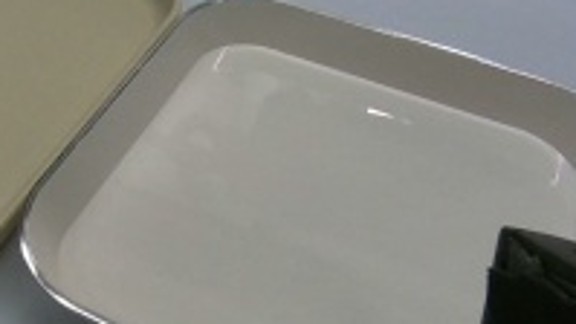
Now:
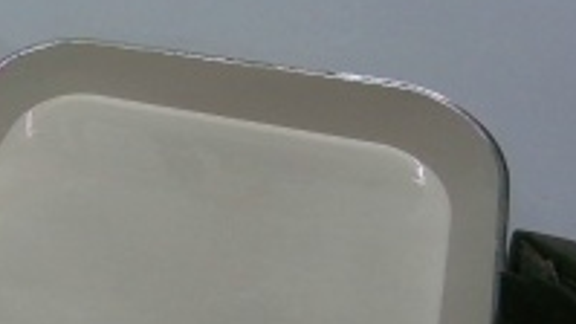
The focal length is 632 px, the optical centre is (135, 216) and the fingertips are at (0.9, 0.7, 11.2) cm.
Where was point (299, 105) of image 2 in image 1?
[454, 85]
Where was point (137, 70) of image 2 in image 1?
[315, 34]
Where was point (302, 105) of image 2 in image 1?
[457, 85]
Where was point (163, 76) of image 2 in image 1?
[337, 42]
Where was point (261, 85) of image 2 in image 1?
[424, 62]
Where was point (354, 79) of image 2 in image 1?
[507, 70]
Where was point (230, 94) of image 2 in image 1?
[394, 66]
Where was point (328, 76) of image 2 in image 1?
[486, 63]
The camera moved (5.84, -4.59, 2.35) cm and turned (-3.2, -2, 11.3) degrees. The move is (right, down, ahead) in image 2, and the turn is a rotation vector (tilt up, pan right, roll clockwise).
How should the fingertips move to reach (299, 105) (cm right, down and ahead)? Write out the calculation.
In image 1: (454, 85)
Lens distortion: small
With the camera's turn undone = (454, 85) rotated by (3.2, 2, -11.3) degrees = (451, -19)
Parallax in x = 451 - 299 = 152 px
Pixels from centre = 451 - 135 = 316 px
Depth = (focal length * move right - pixels from centre * move ahead) / parallax = (632 * 5.84 - 316 * 2.35) / 152 = (3690.88 - 742.6) / 152 = 2948.28 / 152 = 19.4 cm
Right of the camera = (x - centre x) * depth / focal length = (299 - 135) * 19.4 / 632 = 5.0 cm
Down from the camera = (y - centre y) * depth / focal length = (105 - 216) * 19.4 / 632 = -3.4 cm
From the fingertips = (right, down, depth) - fingertips = (5.0, -3.4, 19.4) - (0.9, 0.7, 11.2) = (4.1, -4.1, 8.2) cm
Is that point where the fingertips would close? no
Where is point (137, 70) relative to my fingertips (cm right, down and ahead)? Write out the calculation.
In image 1: (315, 34)
Lens distortion: small
With the camera's turn undone = (315, 34) rotated by (3.2, 2, -11.3) degrees = (299, -42)
Parallax in x = 299 - 137 = 162 px
Pixels from centre = 299 - 135 = 164 px
Depth = (focal length * move right - pixels from centre * move ahead) / parallax = (632 * 5.84 - 164 * 2.35) / 162 = (3690.88 - 385.4) / 162 = 3305.48 / 162 = 20.4 cm
Right of the camera = (x - centre x) * depth / focal length = (137 - 135) * 20.4 / 632 = 0.1 cm
Down from the camera = (y - centre y) * depth / focal length = (70 - 216) * 20.4 / 632 = -4.7 cm
From the fingertips = (right, down, depth) - fingertips = (0.1, -4.7, 20.4) - (0.9, 0.7, 11.2) = (-0.8, -5.4, 9.2) cm
Is that point where the fingertips would close? no
